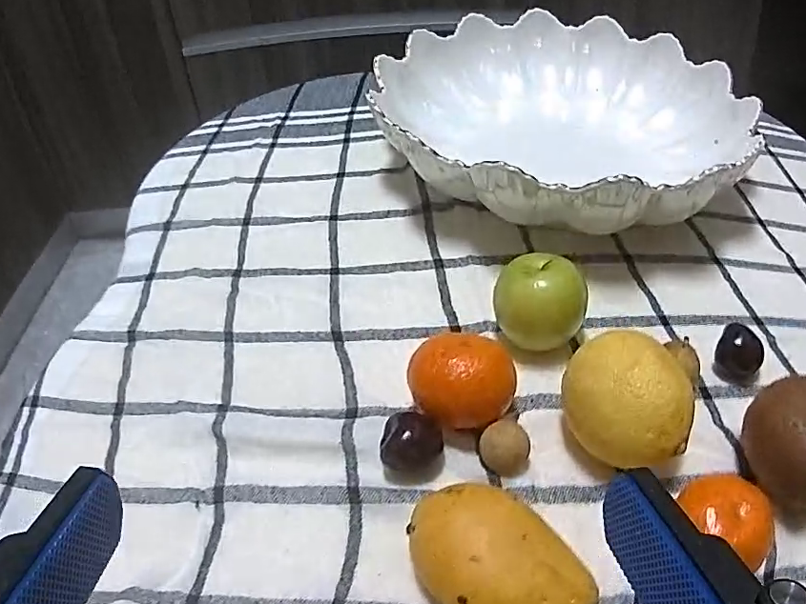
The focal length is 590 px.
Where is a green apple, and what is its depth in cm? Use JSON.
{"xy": [539, 299], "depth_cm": 26.7}
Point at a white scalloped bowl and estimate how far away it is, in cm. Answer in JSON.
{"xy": [565, 126], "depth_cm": 44.3}
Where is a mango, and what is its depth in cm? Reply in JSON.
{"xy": [501, 564], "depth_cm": 17.9}
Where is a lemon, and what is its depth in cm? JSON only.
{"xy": [627, 399], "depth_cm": 20.8}
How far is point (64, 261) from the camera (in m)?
1.194
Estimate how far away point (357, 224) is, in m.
0.385
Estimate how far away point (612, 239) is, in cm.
34.9
